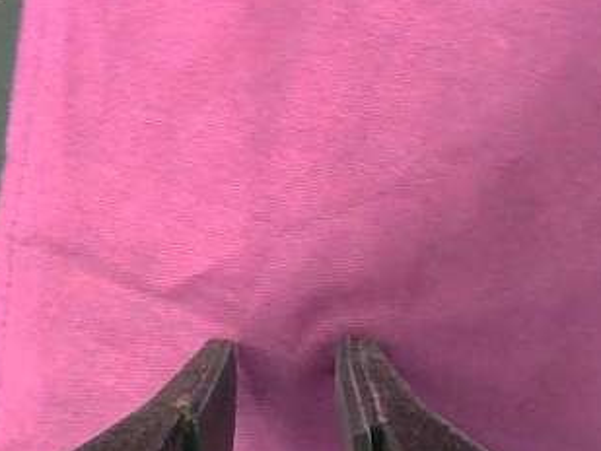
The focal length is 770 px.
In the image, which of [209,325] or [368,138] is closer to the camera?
[368,138]

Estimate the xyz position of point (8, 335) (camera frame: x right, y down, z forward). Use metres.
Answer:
(-0.072, 0.027, 0.190)

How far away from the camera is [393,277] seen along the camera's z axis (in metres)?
0.144

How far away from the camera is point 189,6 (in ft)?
0.505

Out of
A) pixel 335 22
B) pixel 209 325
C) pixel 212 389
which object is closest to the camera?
pixel 212 389

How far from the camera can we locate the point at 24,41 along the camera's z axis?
0.173 metres

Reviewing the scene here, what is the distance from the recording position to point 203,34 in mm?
154

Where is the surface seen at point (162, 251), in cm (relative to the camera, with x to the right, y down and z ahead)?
(-3.0, 0.6, 16.6)

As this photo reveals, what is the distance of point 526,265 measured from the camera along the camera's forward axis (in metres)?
0.133

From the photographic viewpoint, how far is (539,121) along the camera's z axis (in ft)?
0.423

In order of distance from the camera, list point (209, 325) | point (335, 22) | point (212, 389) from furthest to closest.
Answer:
point (209, 325), point (335, 22), point (212, 389)

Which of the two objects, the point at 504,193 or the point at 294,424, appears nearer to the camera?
the point at 504,193

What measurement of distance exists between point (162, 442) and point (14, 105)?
4.39 inches

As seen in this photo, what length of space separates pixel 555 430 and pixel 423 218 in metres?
0.045

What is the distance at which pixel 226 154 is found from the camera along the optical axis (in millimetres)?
155

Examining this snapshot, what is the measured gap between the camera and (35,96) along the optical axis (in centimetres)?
17.5

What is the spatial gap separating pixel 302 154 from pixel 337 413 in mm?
50

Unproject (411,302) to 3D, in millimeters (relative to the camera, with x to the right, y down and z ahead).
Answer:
(21, 15, 144)

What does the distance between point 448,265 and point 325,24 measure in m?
0.050

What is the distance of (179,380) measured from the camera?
0.119m

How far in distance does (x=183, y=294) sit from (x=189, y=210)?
0.018 m

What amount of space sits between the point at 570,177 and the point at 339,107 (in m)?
0.044
